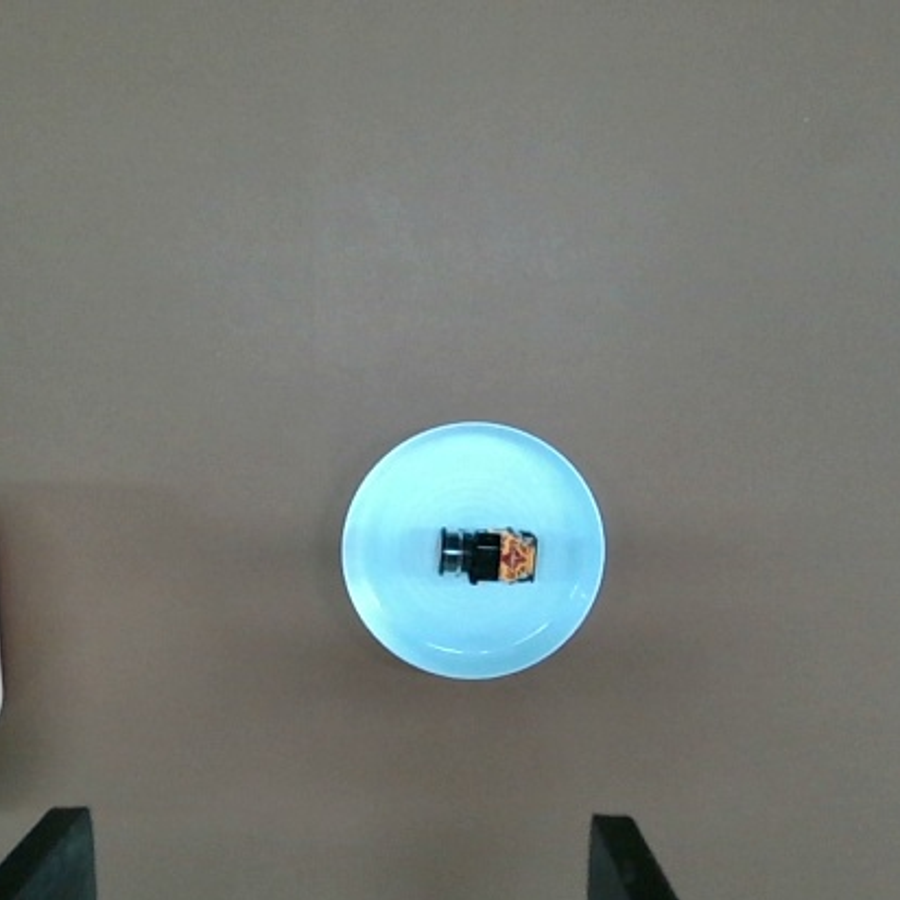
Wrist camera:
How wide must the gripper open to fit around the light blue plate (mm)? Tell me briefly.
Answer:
Close to 184 millimetres.
